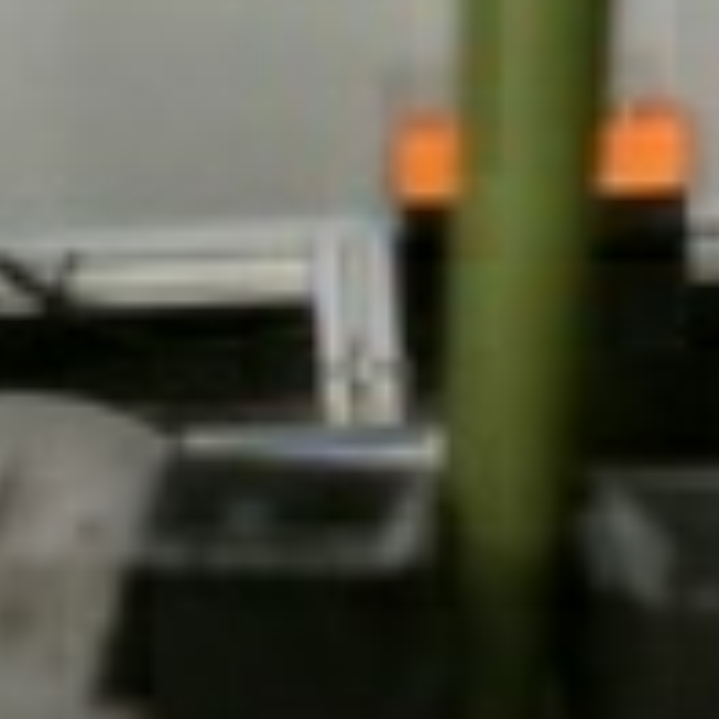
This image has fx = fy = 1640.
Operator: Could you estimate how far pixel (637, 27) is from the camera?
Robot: 32.9 centimeters from the camera.
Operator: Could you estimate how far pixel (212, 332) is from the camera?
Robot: 126.3 centimeters from the camera.
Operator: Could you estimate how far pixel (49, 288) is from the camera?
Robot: 126.8 centimeters from the camera.
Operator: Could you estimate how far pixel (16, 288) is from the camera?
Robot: 126.7 centimeters from the camera.
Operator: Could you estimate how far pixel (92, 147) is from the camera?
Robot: 35.0 centimeters from the camera.
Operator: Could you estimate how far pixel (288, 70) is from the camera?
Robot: 33.9 centimeters from the camera.
